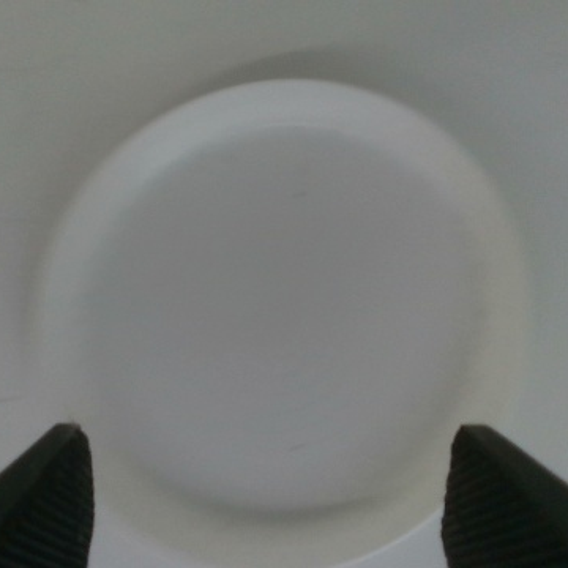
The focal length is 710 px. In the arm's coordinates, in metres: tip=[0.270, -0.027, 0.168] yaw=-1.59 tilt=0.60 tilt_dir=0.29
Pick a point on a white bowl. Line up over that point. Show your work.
White bowl: pixel (280, 292)
Going straight down, the gripper lands at: (335, 454)
Error right in the picture ~ -0.020 m
Error up in the picture ~ 0.065 m
Picture right, in the arm's axes = (cos(yaw), sin(yaw)) = (cos(-1.59), sin(-1.59)) = (-0.019, -1.000)
Picture up, in the arm's axes = (-sin(yaw), cos(yaw)) = (1.000, -0.019)
Move = error right * picture right + error up * picture up = -0.020 * (-0.019, -1.000) + 0.065 * (1.000, -0.019) = (0.065, 0.019) m
New position = tip + move = (0.270, -0.027) + (0.065, 0.019) = (0.335, -0.008) m
Distance to move = sqrt(0.065**2 + 0.019**2) = 0.068 m
Already lined up (within 0.02 m)? 0.068 >= 0.02, so no
